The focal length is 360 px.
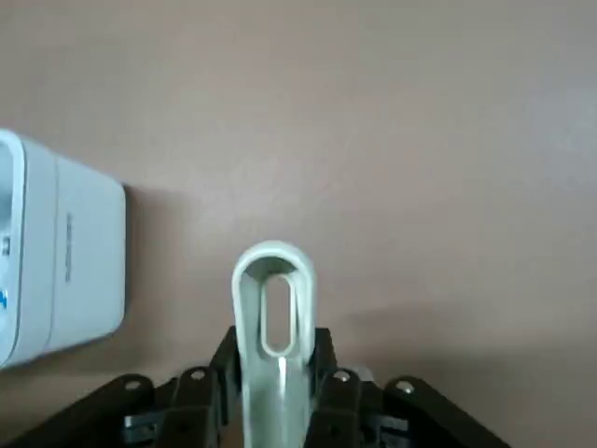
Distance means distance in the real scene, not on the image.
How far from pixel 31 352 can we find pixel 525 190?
1.247 ft

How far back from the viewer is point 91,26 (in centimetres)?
36.7

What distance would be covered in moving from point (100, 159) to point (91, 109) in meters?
0.053

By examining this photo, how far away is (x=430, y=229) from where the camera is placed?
0.996ft

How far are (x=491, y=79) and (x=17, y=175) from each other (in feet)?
1.198

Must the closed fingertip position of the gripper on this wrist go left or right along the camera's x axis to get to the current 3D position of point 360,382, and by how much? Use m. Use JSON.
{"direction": "right", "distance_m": 0.026}

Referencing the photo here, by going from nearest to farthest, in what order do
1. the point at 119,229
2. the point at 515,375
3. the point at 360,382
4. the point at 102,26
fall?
the point at 360,382
the point at 515,375
the point at 119,229
the point at 102,26

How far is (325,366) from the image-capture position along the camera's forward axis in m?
0.116

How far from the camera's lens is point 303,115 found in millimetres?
328

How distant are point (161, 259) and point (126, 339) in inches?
3.12

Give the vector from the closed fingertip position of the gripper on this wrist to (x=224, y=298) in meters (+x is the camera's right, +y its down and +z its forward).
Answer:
(-0.059, 0.010, 0.163)

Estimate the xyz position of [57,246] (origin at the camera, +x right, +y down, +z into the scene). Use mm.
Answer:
(-167, 12, 247)

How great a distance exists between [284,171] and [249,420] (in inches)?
8.88

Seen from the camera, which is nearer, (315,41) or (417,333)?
(417,333)

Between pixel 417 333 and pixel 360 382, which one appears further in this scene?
pixel 417 333

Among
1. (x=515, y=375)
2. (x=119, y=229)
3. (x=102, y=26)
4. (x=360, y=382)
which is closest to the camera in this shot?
(x=360, y=382)

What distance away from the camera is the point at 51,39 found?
0.371m

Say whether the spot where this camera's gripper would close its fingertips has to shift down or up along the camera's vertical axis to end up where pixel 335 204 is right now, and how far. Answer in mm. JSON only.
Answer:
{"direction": "up", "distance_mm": 72}

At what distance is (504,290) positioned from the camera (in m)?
0.291

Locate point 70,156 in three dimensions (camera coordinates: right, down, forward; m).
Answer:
(-0.226, -0.072, 0.354)

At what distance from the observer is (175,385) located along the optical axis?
105mm

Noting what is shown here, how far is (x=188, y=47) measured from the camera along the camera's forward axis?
1.148 feet

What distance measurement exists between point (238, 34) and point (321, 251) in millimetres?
223

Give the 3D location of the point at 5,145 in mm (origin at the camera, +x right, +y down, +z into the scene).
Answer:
(-193, -55, 234)

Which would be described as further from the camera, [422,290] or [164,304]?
[164,304]

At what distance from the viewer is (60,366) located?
331mm

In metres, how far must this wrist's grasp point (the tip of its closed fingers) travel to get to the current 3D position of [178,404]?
0.069
